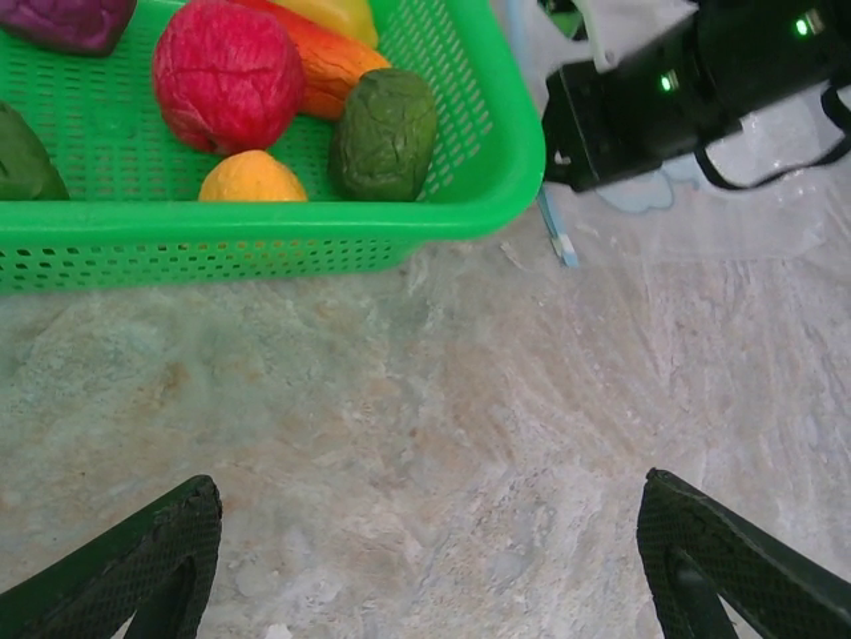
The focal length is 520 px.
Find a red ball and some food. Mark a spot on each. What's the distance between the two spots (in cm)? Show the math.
Red ball: pixel (229, 73), depth ~ 23.9 cm
Food: pixel (386, 133), depth ~ 26.1 cm
Offset across the image ~ 7.4 cm
Depth offset = 26.1 - 23.9 = 2.2 cm
Total distance = sqrt(offset across the image**2 + depth offset**2) = sqrt(7.4**2 + 2.2**2) = 7.7 cm
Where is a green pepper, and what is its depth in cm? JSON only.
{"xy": [28, 173], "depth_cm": 18.9}
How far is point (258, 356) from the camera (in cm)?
25.3
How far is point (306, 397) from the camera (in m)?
0.25
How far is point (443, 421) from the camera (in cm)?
27.3
